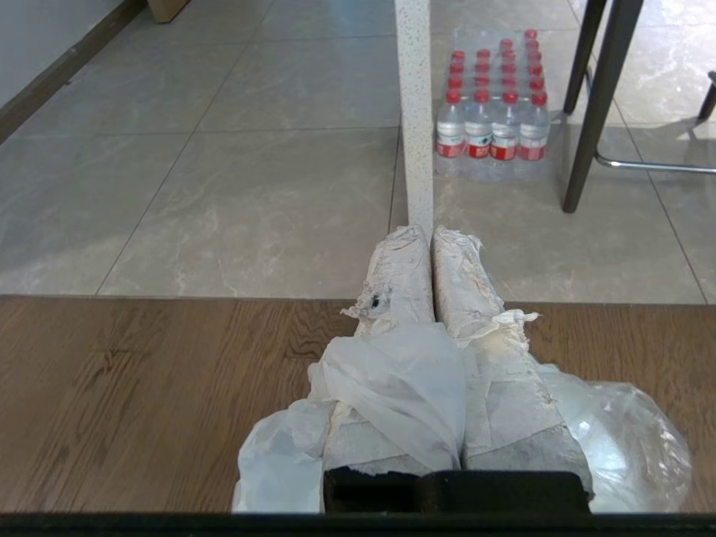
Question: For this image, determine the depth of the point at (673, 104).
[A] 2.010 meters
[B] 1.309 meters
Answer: B

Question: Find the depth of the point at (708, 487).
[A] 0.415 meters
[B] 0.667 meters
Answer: B

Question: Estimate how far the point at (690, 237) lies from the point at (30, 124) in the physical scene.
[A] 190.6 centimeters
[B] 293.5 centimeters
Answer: A

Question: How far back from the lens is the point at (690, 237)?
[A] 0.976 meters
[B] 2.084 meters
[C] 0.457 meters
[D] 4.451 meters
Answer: A

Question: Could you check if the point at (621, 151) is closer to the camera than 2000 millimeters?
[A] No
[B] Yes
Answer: B

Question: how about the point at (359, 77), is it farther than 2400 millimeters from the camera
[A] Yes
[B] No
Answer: B

